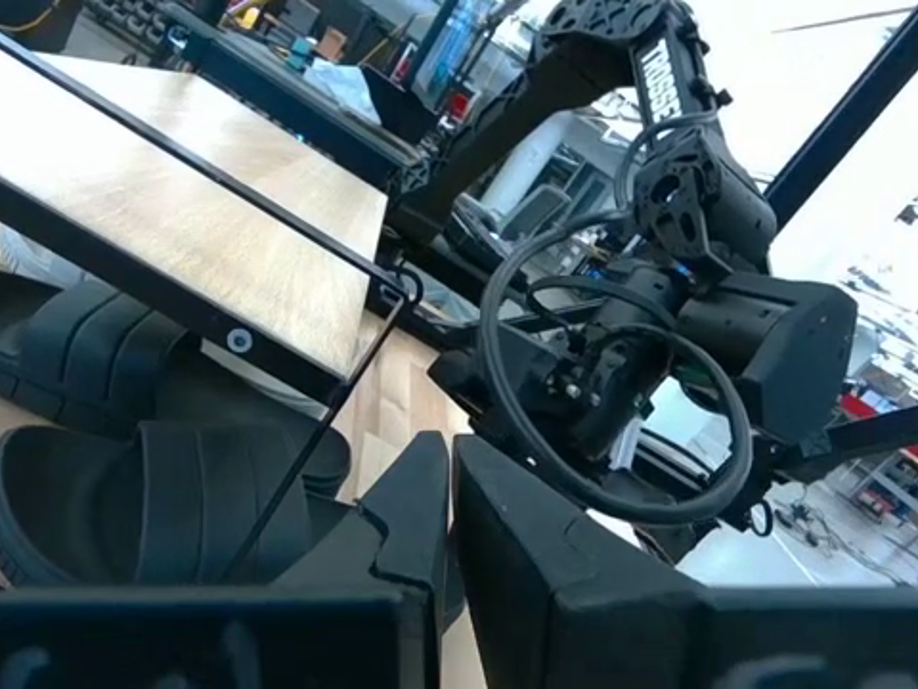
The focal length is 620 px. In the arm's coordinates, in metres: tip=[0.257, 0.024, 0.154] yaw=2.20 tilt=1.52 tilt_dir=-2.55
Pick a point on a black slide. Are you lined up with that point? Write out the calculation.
Black slide: at (106, 510)
Where the gripper would land if it went straight down: below the picture
Error right in the picture ~ -0.055 m
Error up in the picture ~ 0.097 m
Picture right, in the arm's axes = (cos(yaw), sin(yaw)) = (cos(2.20), sin(2.20)) = (-0.589, 0.808)
Picture up, in the arm's axes = (-sin(yaw), cos(yaw)) = (-0.808, -0.589)
Move = error right * picture right + error up * picture up = -0.055 * (-0.589, 0.808) + 0.097 * (-0.808, -0.589) = (-0.046, -0.102) m
Goal = tip + move = (0.257, 0.024) + (-0.046, -0.102) = (0.211, -0.078) m
Distance to move = sqrt((-0.046)**2 + (-0.102)**2) = 0.112 m
Lined up (within 0.02 m)? 0.112 >= 0.02, so no
